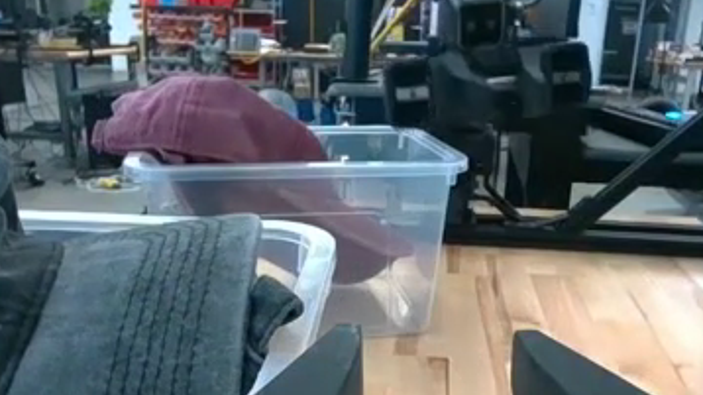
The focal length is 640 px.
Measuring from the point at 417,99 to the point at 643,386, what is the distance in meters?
0.306

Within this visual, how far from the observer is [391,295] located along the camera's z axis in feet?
1.698

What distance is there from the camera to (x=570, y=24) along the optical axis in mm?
1175

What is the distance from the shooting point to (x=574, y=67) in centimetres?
59.1

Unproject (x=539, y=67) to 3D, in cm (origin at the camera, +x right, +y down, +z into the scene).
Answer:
(16.8, -11.5, 56.7)

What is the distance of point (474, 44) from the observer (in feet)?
1.943

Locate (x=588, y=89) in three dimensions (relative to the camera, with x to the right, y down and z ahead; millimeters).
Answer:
(223, -102, 595)

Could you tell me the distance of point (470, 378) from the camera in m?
0.467

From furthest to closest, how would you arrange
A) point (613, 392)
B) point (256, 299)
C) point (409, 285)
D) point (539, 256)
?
point (539, 256)
point (409, 285)
point (256, 299)
point (613, 392)

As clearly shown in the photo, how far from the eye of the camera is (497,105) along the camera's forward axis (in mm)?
566

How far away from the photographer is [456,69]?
0.560 m

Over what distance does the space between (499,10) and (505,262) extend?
0.272 m

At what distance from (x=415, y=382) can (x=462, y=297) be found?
165mm

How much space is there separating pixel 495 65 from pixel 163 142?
0.305 meters

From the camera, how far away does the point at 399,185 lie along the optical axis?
1.525ft

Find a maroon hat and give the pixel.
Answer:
(216, 118)

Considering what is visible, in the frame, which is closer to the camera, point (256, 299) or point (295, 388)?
point (295, 388)

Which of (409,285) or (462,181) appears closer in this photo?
(409,285)
